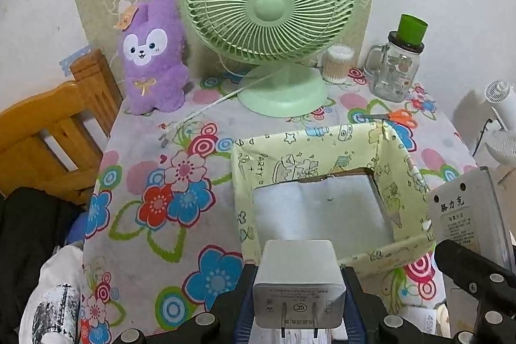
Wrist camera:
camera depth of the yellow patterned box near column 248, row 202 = 24.0 centimeters
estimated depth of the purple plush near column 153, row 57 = 33.1 centimeters
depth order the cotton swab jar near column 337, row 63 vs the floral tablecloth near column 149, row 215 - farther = the cotton swab jar
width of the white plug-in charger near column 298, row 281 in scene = 3.8 centimeters
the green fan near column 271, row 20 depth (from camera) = 23.6 centimeters
